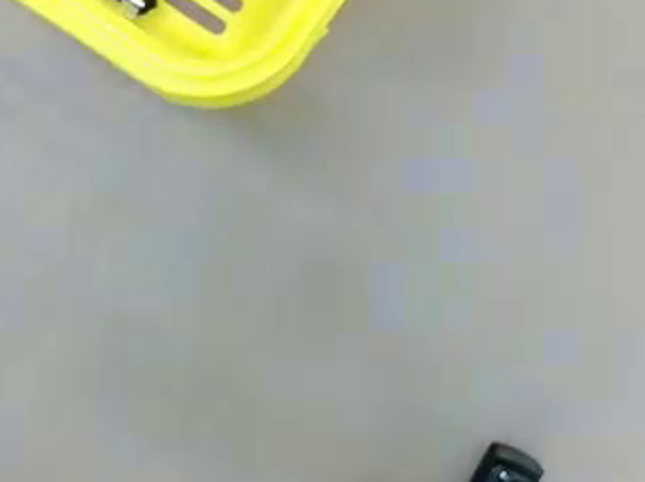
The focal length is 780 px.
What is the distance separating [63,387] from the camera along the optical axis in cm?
37.6

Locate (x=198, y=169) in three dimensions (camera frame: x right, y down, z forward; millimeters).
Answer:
(-60, -35, 377)

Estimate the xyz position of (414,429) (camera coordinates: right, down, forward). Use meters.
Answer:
(0.048, 0.096, 0.392)

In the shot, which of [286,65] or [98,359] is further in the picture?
[98,359]

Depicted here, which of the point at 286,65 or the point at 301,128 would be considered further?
the point at 301,128

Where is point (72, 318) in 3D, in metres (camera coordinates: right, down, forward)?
(-0.124, 0.038, 0.375)

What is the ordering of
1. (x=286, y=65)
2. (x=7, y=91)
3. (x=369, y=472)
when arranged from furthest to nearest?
(x=369, y=472) > (x=7, y=91) > (x=286, y=65)

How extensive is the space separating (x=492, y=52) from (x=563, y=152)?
0.062 meters

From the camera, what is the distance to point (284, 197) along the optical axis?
1.250ft

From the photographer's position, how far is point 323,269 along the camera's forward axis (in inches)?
15.12

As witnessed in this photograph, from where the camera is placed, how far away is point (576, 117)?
15.40 inches

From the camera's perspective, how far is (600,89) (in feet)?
1.285

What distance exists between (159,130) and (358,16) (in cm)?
11.3

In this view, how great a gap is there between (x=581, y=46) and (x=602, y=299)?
0.133 m

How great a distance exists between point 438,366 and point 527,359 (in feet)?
0.156

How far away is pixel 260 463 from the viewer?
38.6 cm

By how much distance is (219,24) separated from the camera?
0.370m

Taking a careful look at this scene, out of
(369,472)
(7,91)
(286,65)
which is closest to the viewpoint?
(286,65)

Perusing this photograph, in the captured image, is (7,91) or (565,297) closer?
(7,91)

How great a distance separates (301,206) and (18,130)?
0.147 meters

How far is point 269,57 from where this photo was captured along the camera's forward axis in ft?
0.609

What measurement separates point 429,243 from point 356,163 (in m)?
0.054

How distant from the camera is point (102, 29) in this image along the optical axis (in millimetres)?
185
